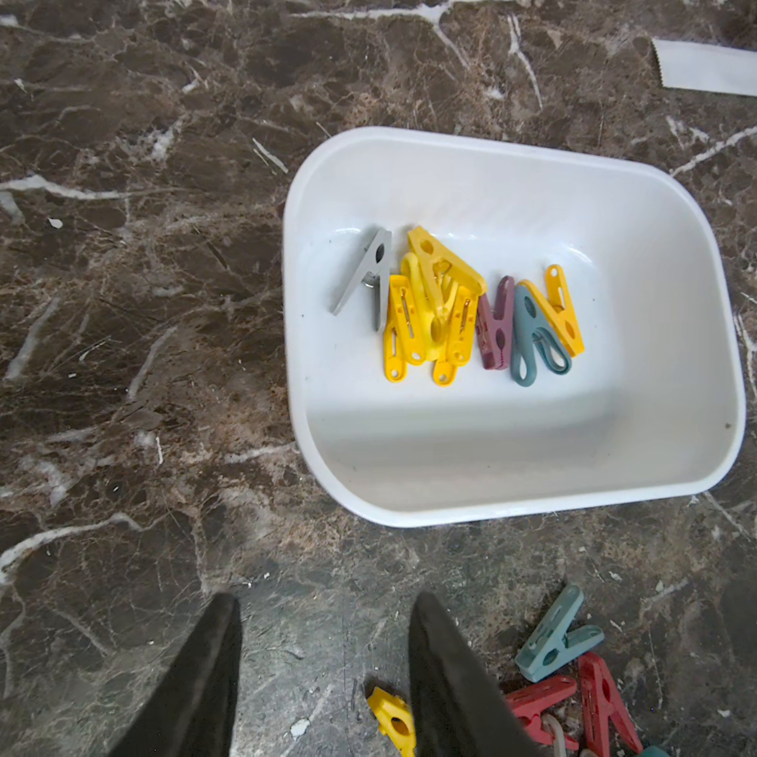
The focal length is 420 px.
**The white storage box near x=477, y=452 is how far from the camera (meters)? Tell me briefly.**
The white storage box near x=477, y=452 lies at roughly 0.249 m from the camera.

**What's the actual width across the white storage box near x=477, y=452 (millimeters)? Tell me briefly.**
The breadth of the white storage box near x=477, y=452 is about 162 mm.

